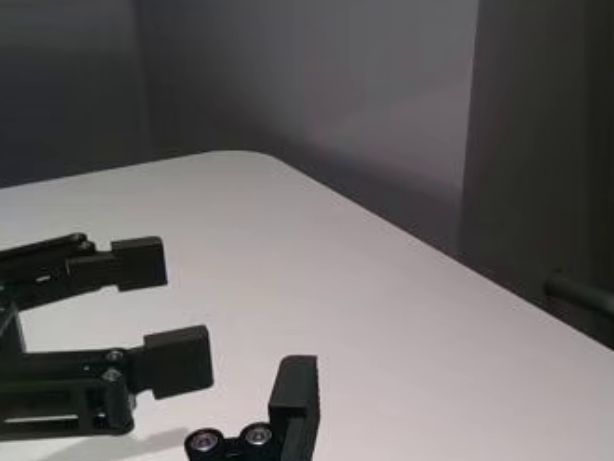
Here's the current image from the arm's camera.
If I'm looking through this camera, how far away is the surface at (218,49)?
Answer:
I'd say 798 millimetres.
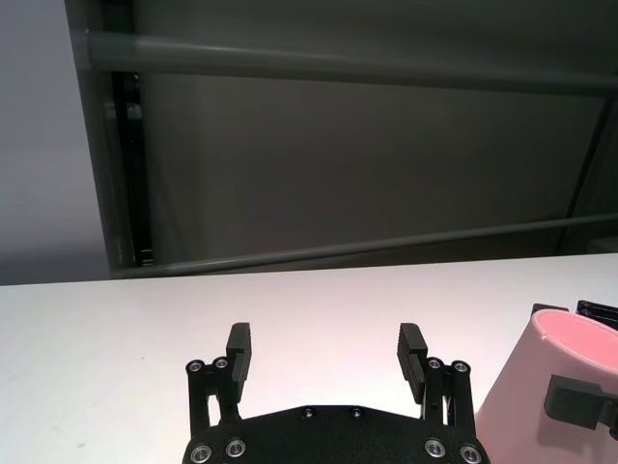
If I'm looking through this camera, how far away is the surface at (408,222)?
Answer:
I'd say 1081 millimetres.
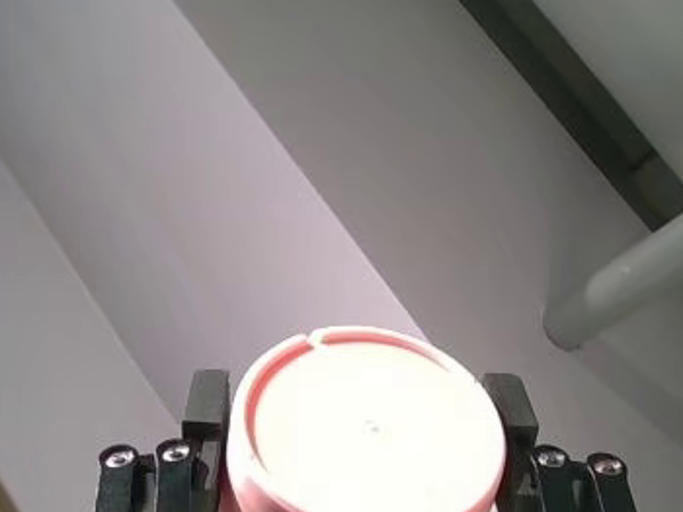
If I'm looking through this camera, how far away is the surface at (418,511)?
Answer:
I'd say 138 millimetres.
